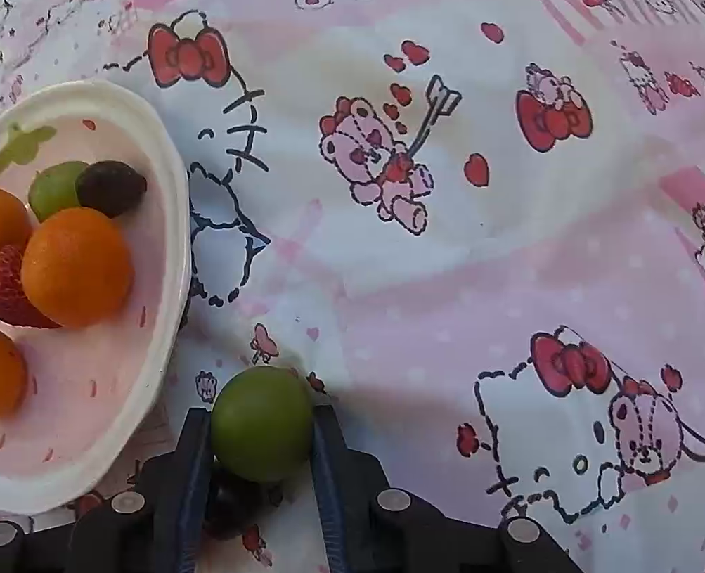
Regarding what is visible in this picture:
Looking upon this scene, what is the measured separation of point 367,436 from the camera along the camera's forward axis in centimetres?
11.3

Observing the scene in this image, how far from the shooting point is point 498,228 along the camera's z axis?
126 mm

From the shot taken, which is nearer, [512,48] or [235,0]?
[512,48]

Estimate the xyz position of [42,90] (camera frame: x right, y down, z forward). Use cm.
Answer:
(-14.7, -10.3, 15.8)

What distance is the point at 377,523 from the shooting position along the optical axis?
0.244 ft

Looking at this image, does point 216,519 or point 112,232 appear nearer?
point 216,519

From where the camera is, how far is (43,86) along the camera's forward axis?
0.563 ft

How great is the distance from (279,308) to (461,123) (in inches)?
3.26

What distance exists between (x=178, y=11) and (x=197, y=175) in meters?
0.080

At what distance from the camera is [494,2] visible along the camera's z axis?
0.129m

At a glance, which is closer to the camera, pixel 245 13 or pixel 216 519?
pixel 216 519

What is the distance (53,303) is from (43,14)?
0.789 feet

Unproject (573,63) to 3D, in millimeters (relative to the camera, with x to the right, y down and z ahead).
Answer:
(80, -75, 120)

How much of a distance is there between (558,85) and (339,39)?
7.8cm

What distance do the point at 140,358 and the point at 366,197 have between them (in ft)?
0.322

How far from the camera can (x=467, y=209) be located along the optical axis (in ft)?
0.424

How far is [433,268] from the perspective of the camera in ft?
0.421

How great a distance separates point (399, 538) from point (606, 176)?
116mm

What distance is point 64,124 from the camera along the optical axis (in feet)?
0.539

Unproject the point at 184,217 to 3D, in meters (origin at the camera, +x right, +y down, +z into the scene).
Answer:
(-0.052, -0.022, 0.128)

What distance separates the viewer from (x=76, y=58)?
6.72 inches
